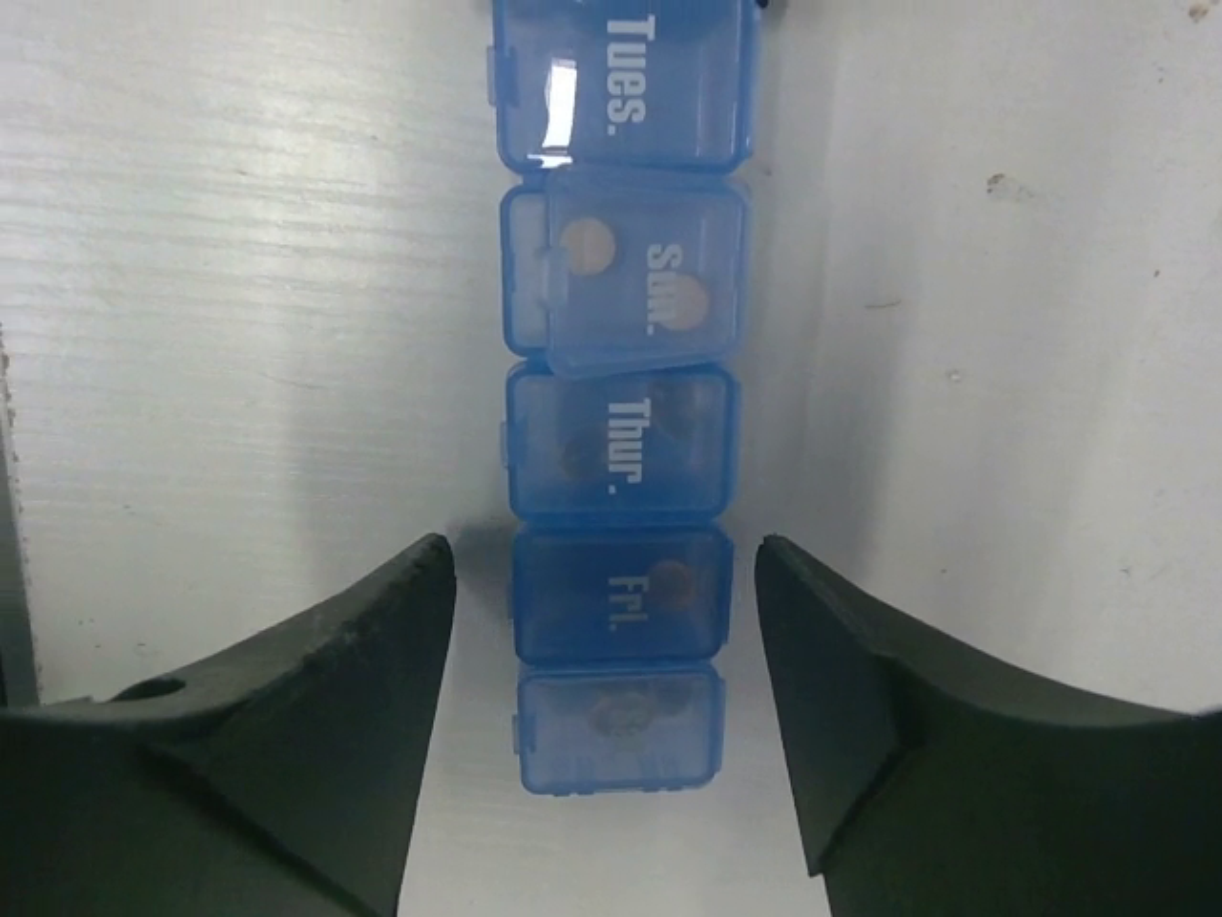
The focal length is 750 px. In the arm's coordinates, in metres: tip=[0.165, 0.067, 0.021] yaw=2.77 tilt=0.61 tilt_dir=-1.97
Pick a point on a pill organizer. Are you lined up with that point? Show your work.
Pill organizer: pixel (596, 730)
Spot straight below the gripper: (606, 551)
Gap right in the image ≈ -0.003 m
Gap up in the image ≈ -0.029 m
Image right, in the arm's axes = (cos(yaw), sin(yaw)) = (cos(2.77), sin(2.77)) = (-0.932, 0.363)
Image up, in the arm's axes = (-sin(yaw), cos(yaw)) = (-0.363, -0.932)
Move = gap right * image right + gap up * image up = -0.003 * (-0.932, 0.363) + (-0.029) * (-0.363, -0.932) = (0.013, 0.026) m
Target = tip + move = (0.165, 0.067) + (0.013, 0.026) = (0.178, 0.093) m
Length of the move = sqrt(0.013^2 + 0.026^2) = 0.029 m
Lined up (within 0.02 m)? 0.029 >= 0.02, so no
